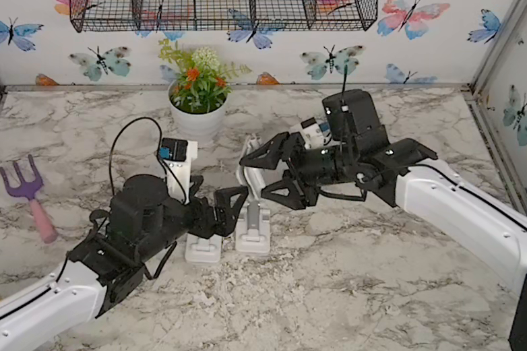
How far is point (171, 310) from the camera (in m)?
0.896
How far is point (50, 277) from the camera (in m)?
0.567
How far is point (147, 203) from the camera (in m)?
0.621
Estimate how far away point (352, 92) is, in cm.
70.3
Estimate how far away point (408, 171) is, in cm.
60.0
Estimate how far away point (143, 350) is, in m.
0.849
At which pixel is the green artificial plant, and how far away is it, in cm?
(203, 87), 98.3 cm
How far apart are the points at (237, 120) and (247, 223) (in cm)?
28.3
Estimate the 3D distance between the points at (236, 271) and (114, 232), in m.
0.366
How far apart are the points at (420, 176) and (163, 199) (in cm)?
30.5
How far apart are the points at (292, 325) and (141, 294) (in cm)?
27.3
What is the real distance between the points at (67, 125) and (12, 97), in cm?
17.4
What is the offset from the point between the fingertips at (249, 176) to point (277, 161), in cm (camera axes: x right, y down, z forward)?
3.6, -2.7, -7.0
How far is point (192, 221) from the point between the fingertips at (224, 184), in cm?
10.8
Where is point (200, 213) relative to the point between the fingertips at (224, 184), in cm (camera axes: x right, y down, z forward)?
-3.5, 3.1, -9.8
